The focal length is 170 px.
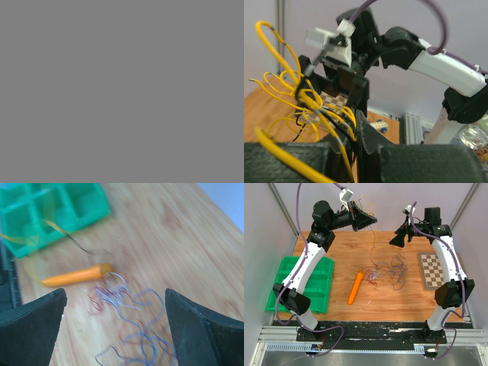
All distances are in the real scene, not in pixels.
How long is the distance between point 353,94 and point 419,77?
1.993ft

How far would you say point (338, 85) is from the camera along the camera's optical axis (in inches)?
13.09

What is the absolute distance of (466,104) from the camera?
403 millimetres

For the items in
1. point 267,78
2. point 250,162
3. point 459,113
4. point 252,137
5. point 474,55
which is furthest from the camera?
point 267,78

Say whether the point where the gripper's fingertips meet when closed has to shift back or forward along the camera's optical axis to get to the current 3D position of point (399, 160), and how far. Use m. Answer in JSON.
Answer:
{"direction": "back", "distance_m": 0.114}

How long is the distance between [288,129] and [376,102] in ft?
1.565

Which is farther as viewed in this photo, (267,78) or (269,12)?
(267,78)

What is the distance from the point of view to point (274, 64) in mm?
818

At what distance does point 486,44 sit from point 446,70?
0.456m

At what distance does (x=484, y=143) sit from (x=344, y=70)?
0.882 meters

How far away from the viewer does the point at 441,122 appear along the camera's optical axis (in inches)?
19.60

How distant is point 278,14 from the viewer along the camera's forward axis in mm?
682

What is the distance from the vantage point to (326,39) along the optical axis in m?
0.232

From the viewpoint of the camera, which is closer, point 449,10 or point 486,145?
point 449,10

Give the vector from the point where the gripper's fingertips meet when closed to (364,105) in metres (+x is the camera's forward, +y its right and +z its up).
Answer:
(0.142, 0.007, -0.006)

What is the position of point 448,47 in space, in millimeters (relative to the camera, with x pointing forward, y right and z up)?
(699, 340, 182)

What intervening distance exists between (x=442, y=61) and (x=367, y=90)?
187mm

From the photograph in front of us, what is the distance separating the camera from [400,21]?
66.3cm

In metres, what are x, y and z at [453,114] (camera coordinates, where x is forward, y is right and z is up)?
(0.433, 0.222, -0.058)

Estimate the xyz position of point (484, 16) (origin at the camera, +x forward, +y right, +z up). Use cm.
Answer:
(61.8, 42.5, 27.1)

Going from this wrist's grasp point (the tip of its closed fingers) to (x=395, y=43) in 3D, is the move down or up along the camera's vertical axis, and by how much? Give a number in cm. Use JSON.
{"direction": "up", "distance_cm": 11.1}

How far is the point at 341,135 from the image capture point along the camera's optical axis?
0.087m

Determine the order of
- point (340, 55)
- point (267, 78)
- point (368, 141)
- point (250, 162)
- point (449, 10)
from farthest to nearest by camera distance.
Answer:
1. point (267, 78)
2. point (449, 10)
3. point (340, 55)
4. point (368, 141)
5. point (250, 162)

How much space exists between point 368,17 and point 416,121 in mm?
734

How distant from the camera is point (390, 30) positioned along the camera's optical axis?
353mm

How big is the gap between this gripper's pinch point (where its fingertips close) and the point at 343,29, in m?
0.174

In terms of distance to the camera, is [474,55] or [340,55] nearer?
[340,55]
